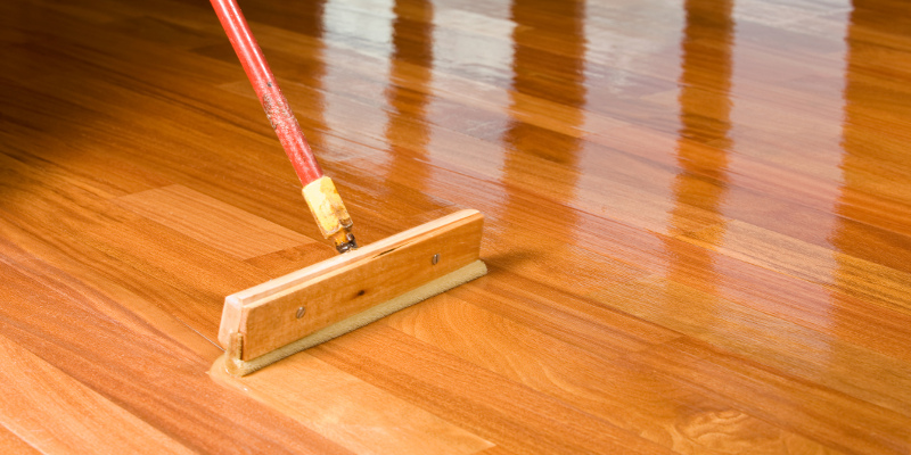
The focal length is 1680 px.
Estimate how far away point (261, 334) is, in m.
1.795
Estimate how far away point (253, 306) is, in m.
1.756
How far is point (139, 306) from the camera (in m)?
1.954
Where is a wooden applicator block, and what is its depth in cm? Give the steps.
Location: (349, 290)
Opposite edges: (221, 342), (481, 233)
Size in pixels = √((481 − 221)² + (342 − 233)²) = 282 px
Real size ≈ 31.5 cm
Distance from the camera = focal length × real size ÷ size in pixels = 1680 × 31.5 ÷ 282 = 187.7 cm
